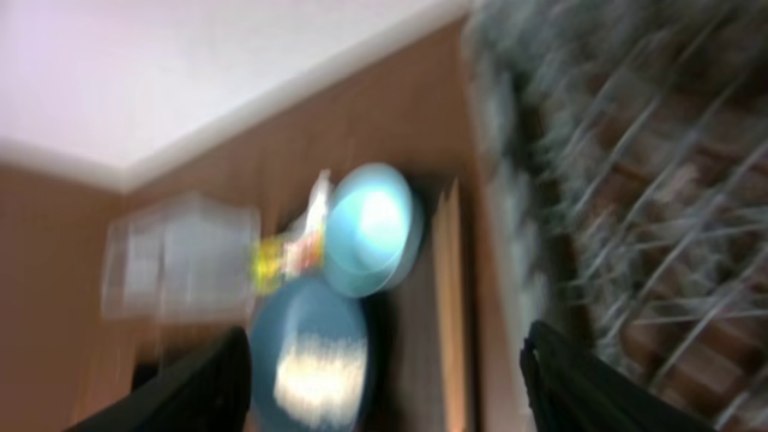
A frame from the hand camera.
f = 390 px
How far ahead of the fingertips is the light-blue bowl @ x=375, y=223, measured along the gripper's pointing direction?
[A] 53 cm
[B] 34 cm
[B] 34 cm
Where is the light-blue bowl @ x=375, y=223 left-right relative to the gripper fingers, and how far (cm)? Roughly is fine.
1 cm to the left
